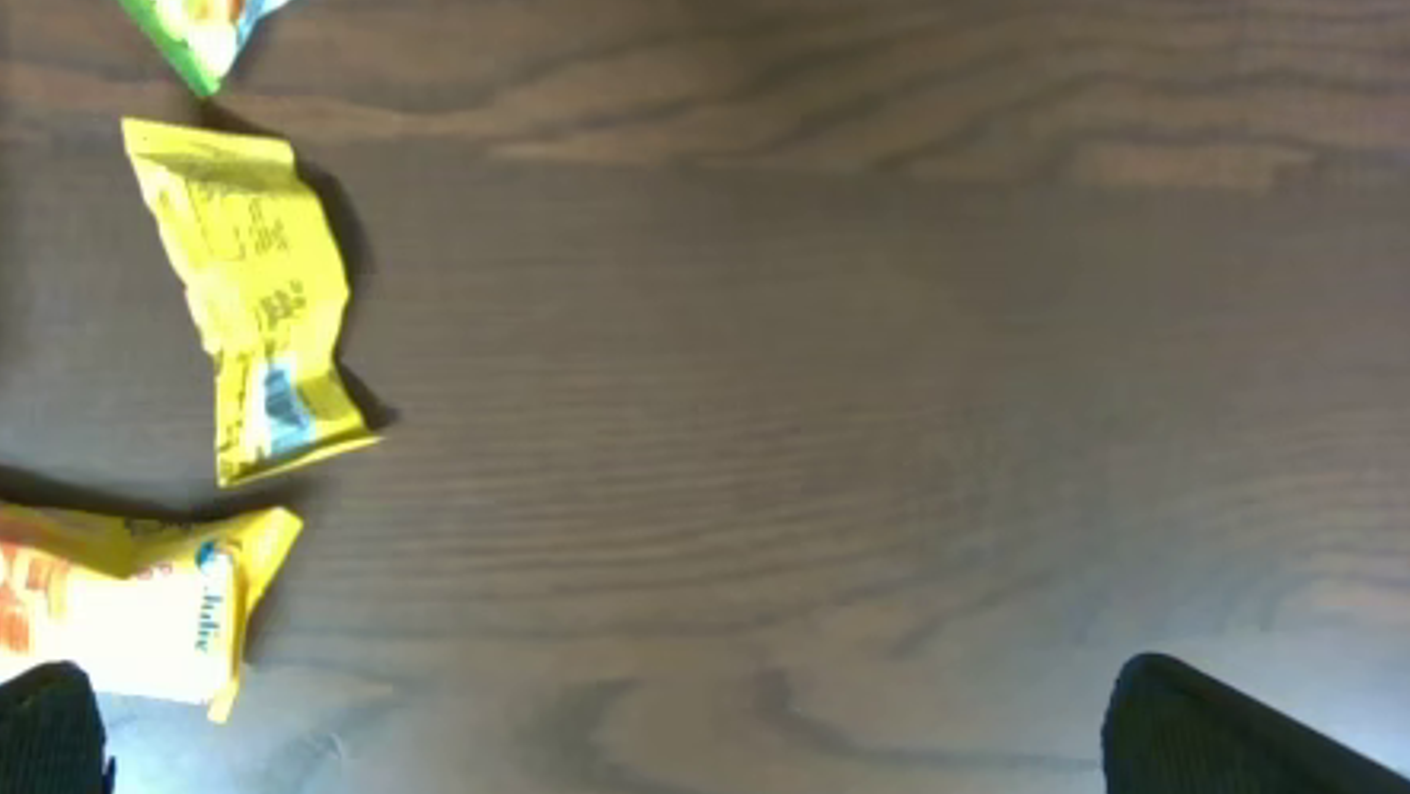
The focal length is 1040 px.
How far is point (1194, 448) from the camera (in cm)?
41.1
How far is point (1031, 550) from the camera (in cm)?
39.4
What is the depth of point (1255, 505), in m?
0.416
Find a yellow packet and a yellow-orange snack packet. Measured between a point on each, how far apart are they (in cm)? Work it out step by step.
Yellow packet: at (231, 202), depth ≈ 30.5 cm
Yellow-orange snack packet: at (11, 588), depth ≈ 28.7 cm
Gap in the image plane ≈ 12.4 cm
Depth gap = 30.5 − 28.7 = 1.8 cm
Straight-line distance = √(gap in the image plane² + depth gap²) = √(12.4² + 1.8²) = 12.5 cm
